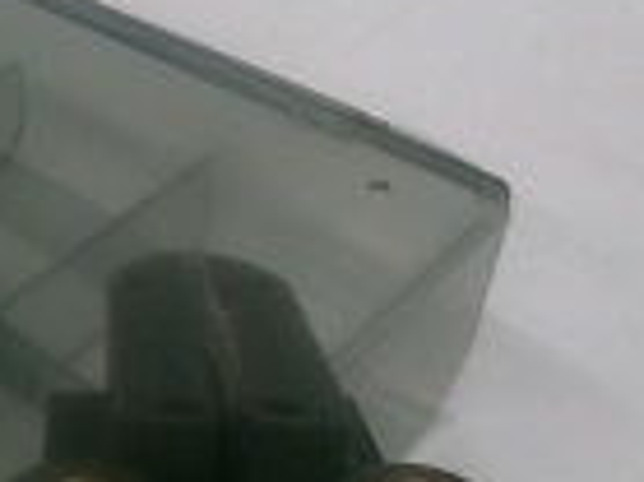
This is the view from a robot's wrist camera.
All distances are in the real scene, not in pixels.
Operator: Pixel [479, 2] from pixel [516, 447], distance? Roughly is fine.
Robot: around 16 cm
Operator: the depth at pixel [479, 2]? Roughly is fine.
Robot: around 31 cm
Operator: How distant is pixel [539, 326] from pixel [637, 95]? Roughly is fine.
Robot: around 9 cm
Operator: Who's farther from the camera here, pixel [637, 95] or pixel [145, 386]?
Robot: pixel [637, 95]
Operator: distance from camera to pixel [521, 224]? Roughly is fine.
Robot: around 24 cm
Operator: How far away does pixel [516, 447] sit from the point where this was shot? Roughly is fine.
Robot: around 19 cm
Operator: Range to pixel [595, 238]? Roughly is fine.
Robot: around 23 cm
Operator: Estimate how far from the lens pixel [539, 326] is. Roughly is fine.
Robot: around 21 cm
